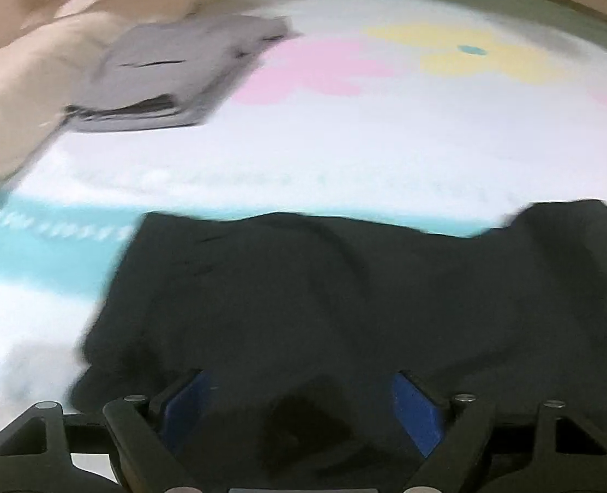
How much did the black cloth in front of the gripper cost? The photo can't show what the black cloth cost.
I want the one farther from the camera, the grey folded garment near (175, 67) or the spot near (361, 302). The grey folded garment is deeper.
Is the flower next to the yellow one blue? No, it's pink.
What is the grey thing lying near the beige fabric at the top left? It is a folded piece of grey cloth, probably a garment.
Give me the range from the camera to the spot at (512, 271). I'd say 0.265m.
Which is closer: the spot at (497, 247), the spot at (394, 361)? the spot at (394, 361)
